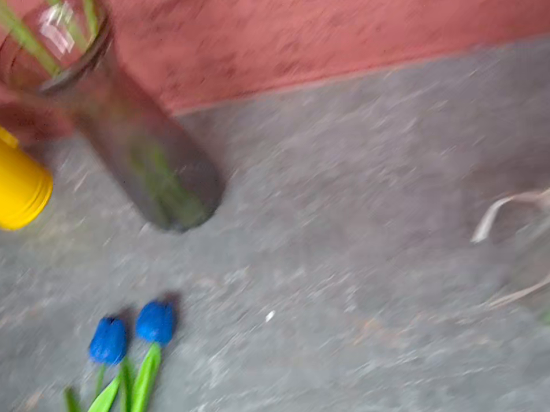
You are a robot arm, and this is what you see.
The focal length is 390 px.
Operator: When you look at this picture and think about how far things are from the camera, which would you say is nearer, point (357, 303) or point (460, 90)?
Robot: Point (357, 303).
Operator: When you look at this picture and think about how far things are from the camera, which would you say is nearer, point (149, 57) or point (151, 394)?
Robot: Point (151, 394).
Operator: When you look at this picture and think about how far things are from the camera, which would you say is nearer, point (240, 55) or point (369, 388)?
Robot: Point (369, 388).
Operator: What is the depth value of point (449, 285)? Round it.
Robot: 35 centimetres.
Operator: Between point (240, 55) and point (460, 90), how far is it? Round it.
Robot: 27 centimetres.
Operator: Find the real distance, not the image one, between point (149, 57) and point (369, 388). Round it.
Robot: 45 centimetres.
